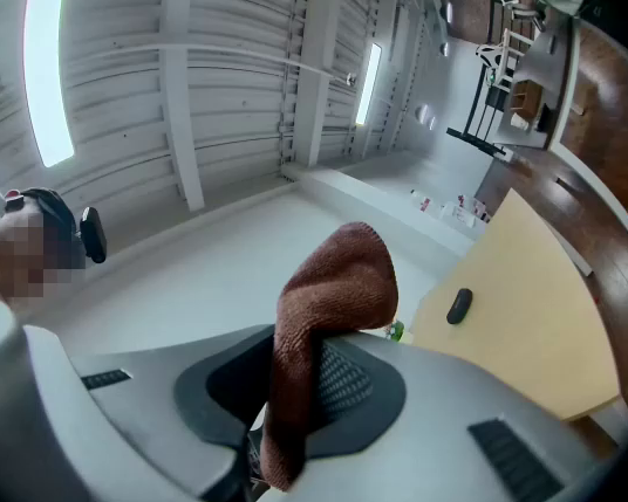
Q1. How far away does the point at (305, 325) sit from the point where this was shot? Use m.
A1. 0.080 m

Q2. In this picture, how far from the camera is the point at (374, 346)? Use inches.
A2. 2.9 in

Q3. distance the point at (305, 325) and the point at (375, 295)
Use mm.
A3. 37 mm

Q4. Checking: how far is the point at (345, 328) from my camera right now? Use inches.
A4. 3.3 in

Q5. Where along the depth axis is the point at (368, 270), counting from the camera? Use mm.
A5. 92 mm

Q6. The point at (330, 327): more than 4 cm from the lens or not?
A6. yes

